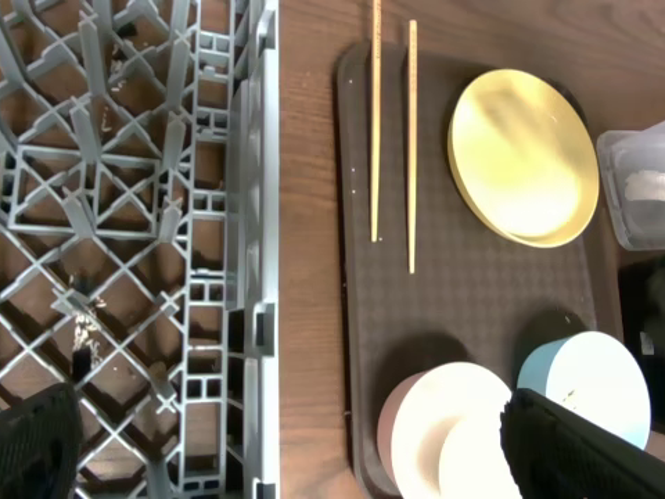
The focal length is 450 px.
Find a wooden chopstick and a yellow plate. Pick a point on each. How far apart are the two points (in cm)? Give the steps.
Wooden chopstick: pixel (414, 28), depth ≈ 43.2 cm
Yellow plate: pixel (518, 140), depth ≈ 46.3 cm
Difference in the image plane ≈ 15.4 cm
Depth difference = 46.3 - 43.2 = 3.1 cm
Total distance = √(difference in the image plane² + depth difference²) = √(15.4² + 3.1²) = 15.7 cm
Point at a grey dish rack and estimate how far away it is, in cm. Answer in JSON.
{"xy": [47, 161], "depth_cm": 31.2}
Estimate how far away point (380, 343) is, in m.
0.38
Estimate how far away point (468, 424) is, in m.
0.29
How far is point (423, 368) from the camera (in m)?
0.38
